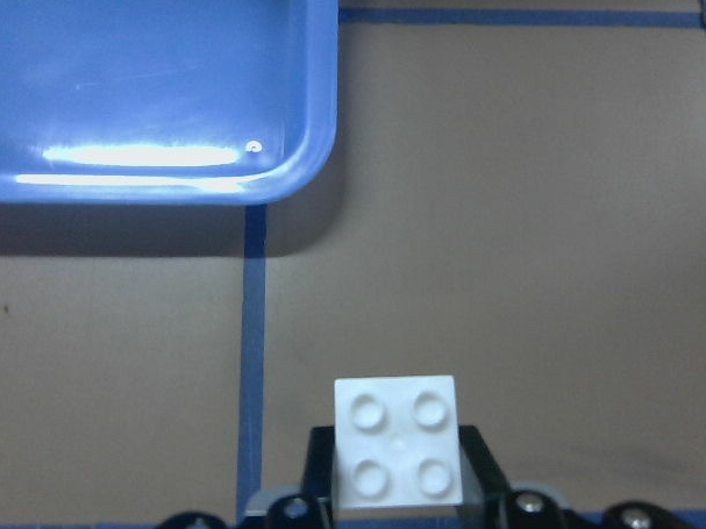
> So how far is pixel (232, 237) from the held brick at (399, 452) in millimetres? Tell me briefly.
About 144 millimetres, straight-line.
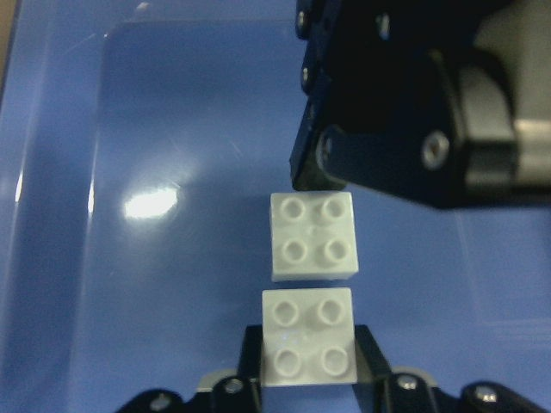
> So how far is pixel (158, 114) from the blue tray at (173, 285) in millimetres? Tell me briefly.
About 81 millimetres, straight-line.
